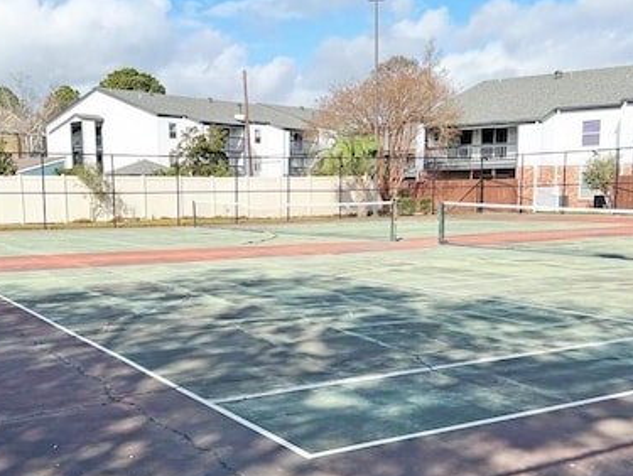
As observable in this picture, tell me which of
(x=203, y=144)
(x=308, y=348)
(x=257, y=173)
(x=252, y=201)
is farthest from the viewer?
(x=257, y=173)

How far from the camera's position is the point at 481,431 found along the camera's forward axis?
17.9 ft

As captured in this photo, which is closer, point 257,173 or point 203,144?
point 203,144

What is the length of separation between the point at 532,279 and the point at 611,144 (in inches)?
1549

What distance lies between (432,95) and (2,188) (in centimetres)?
2653

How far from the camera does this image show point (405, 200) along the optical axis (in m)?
45.5

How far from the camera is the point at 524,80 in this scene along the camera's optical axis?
193 feet

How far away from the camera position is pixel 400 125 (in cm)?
4812

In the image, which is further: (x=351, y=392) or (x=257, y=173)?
(x=257, y=173)

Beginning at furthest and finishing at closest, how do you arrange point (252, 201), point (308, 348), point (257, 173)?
1. point (257, 173)
2. point (252, 201)
3. point (308, 348)

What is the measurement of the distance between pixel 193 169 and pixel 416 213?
14.5 meters

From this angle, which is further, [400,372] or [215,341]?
[215,341]

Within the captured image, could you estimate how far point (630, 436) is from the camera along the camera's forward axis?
5.43m

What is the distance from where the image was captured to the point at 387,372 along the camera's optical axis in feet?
23.5

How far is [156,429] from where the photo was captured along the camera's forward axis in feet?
17.7

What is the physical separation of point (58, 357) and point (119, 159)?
167ft

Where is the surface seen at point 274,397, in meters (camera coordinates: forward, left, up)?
(6.29, 0.35, -1.33)

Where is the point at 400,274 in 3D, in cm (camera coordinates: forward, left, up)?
(1544, -167, -74)

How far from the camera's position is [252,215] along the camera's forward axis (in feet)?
137

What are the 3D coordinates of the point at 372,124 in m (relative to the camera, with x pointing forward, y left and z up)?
(48.09, -3.35, 6.96)

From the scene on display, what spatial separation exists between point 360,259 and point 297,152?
155 feet

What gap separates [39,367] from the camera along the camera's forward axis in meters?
7.27

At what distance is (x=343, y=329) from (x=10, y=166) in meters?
43.7
